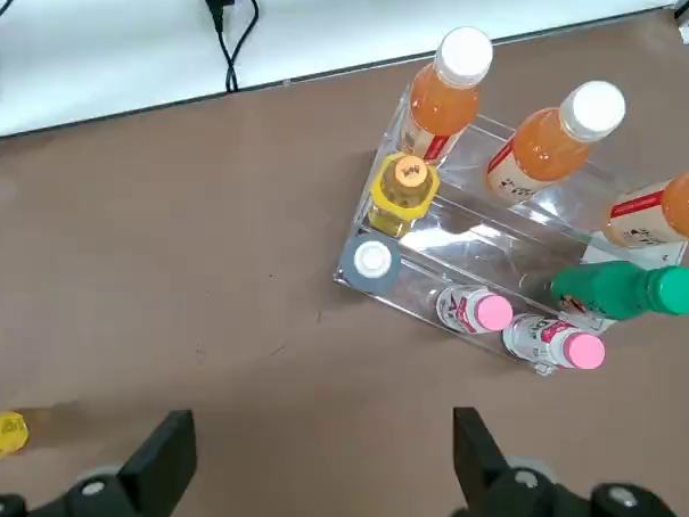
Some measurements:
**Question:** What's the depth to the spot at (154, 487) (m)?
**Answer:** Looks like 0.113 m.

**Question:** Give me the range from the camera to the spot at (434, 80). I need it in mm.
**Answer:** The depth is 350 mm.

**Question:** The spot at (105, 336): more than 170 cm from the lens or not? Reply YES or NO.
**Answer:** NO

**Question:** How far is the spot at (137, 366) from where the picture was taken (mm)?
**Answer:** Maybe 689 mm.

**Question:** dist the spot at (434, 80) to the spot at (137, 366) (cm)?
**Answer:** About 60.5 cm apart.

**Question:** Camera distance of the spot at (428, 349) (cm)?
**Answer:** I'd estimate 67.6 cm.

